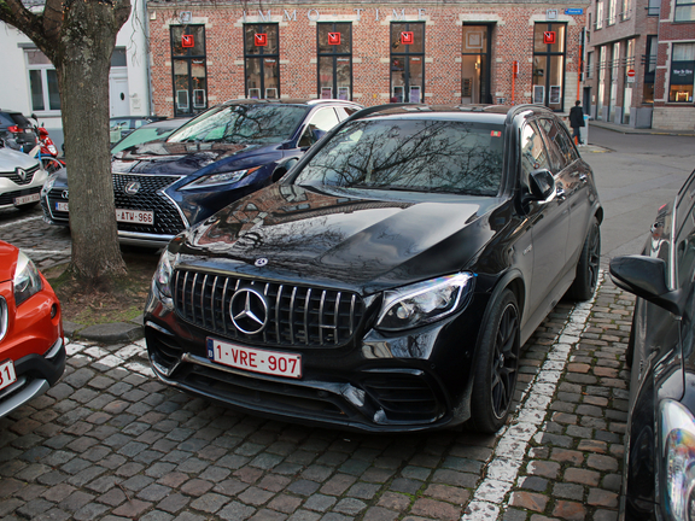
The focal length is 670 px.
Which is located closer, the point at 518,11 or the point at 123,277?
the point at 123,277

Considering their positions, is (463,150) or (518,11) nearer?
(463,150)

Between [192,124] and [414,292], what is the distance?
235 inches

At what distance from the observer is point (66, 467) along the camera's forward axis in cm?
336

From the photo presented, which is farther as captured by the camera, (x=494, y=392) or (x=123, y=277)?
(x=123, y=277)

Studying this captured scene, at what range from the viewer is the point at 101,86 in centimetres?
563

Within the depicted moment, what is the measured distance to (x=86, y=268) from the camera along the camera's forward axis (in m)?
5.73

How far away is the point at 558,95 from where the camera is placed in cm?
2974

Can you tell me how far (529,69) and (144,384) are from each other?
91.9 ft

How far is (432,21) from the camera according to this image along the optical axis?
94.0 feet

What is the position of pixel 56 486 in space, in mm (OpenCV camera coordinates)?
(-1390, 1079, 3188)

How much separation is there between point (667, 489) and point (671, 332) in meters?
0.78

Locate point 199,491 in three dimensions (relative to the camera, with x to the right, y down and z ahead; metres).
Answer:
(-0.69, 1.08, 3.13)

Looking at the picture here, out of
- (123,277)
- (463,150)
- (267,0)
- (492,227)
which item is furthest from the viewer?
(267,0)

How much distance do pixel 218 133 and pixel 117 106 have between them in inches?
873

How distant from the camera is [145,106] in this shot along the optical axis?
28.3m

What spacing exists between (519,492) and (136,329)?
3.18 m

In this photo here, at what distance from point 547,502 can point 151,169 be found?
16.9ft

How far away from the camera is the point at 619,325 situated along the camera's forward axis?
543 cm

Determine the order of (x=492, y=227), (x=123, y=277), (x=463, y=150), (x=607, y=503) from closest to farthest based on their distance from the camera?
(x=607, y=503), (x=492, y=227), (x=463, y=150), (x=123, y=277)

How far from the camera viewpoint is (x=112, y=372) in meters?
4.53

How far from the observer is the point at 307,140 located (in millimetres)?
7869

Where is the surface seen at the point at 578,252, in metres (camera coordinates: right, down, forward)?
(1.90, -0.06, 5.51)
